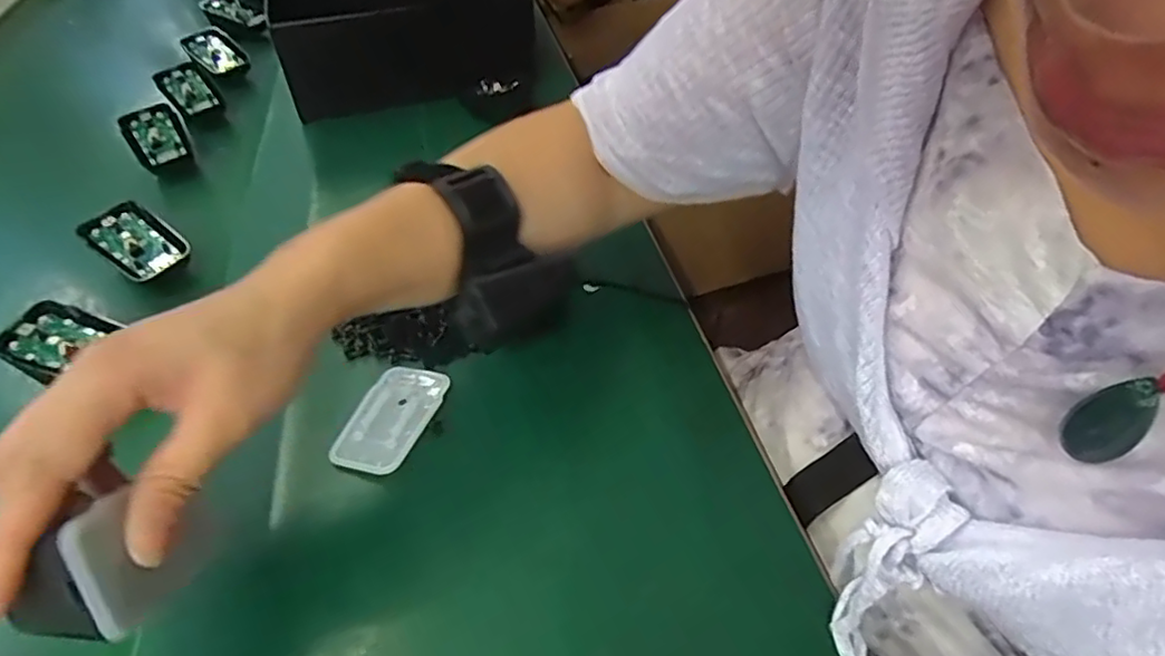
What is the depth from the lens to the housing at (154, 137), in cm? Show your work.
Opposite edges: (143, 108), (167, 166)
True span across the line of sight: about 5.5 cm
Span in the image = sqrt((167 - 143)^2 + (166 - 108)^2) = 63 px
Focal length: about 650 px
Depth = focal length * true span / span in the image = 650 * 5.5 / 63 = 56.7 cm
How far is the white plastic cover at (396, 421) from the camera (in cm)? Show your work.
Opposite edges: (425, 369), (355, 471)
True span across the line of sight: about 6.8 cm
Span in the image = sqrt((425 - 355)^2 + (471 - 369)^2) = 124 px
Depth = focal length * true span / span in the image = 650 * 6.8 / 124 = 35.6 cm
